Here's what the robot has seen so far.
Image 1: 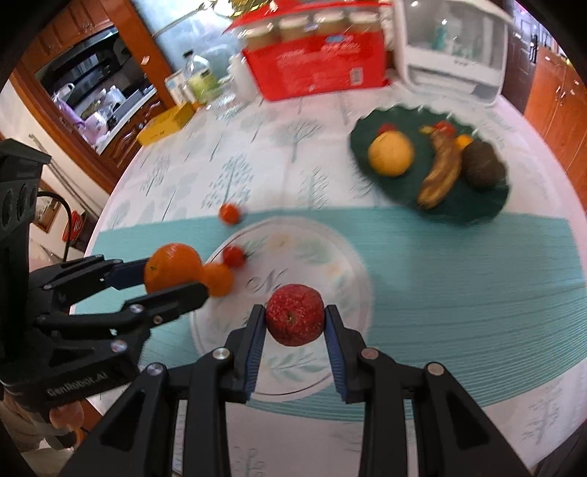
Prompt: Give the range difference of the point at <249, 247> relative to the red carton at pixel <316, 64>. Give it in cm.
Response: -6.2 centimetres

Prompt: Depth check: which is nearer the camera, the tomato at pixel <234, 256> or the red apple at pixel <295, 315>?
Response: the red apple

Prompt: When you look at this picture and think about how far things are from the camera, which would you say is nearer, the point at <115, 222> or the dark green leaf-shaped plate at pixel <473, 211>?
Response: the dark green leaf-shaped plate at pixel <473, 211>

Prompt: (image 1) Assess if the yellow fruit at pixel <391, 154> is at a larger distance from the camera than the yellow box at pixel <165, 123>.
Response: no

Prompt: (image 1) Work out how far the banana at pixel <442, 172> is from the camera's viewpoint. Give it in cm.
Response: 20.1 centimetres

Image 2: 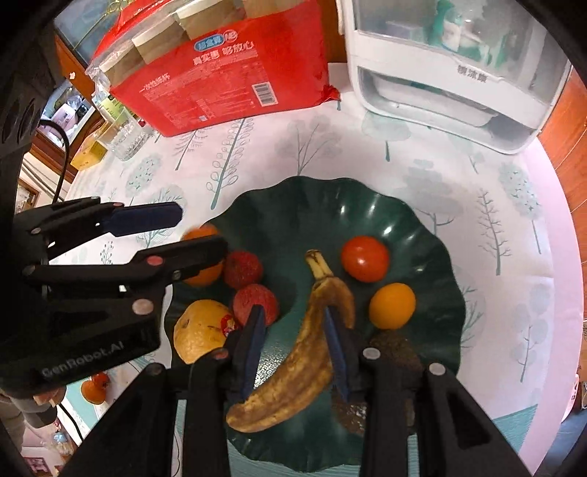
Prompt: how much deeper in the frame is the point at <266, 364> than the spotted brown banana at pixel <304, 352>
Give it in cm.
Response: 3.1 centimetres

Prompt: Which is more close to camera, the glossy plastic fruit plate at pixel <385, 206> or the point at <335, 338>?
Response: the point at <335, 338>

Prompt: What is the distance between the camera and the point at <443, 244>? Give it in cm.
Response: 14.2 centimetres

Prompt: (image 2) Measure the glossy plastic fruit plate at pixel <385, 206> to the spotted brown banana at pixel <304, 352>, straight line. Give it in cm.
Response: 12.4 centimetres

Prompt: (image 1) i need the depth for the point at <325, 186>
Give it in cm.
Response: 27.8 centimetres

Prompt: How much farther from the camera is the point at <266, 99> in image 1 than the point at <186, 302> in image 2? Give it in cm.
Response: 24.8 centimetres

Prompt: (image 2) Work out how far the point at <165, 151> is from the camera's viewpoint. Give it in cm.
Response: 28.8 centimetres

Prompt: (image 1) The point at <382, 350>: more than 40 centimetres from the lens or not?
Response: no

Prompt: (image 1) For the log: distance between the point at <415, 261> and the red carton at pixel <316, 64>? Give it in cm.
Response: 40.8 centimetres

